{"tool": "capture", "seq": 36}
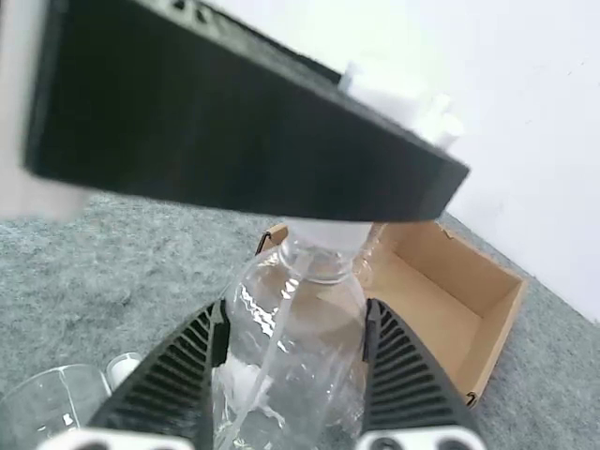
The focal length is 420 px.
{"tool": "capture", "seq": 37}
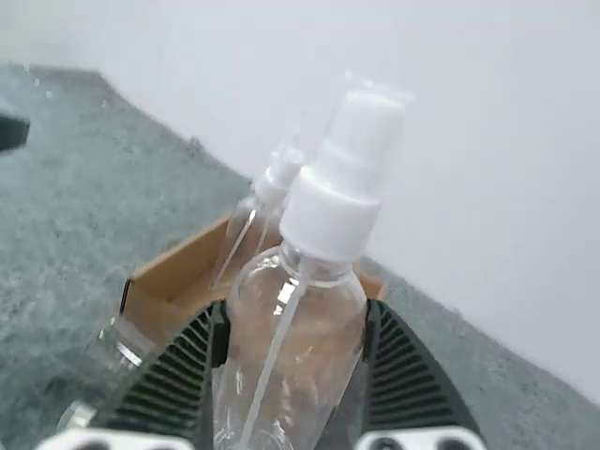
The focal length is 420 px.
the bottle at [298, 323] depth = 12 centimetres
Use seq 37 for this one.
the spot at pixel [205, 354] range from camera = 10 centimetres
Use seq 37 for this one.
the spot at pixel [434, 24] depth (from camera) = 41 centimetres
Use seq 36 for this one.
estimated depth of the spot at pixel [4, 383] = 20 centimetres
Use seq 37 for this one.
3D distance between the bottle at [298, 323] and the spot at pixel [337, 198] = 4 centimetres
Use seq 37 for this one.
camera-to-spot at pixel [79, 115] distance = 55 centimetres
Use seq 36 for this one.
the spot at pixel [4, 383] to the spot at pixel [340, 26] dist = 49 centimetres
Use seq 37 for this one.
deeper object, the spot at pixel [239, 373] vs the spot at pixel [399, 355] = the spot at pixel [239, 373]
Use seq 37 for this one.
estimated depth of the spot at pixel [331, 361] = 12 centimetres
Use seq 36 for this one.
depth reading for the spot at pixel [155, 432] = 8 centimetres
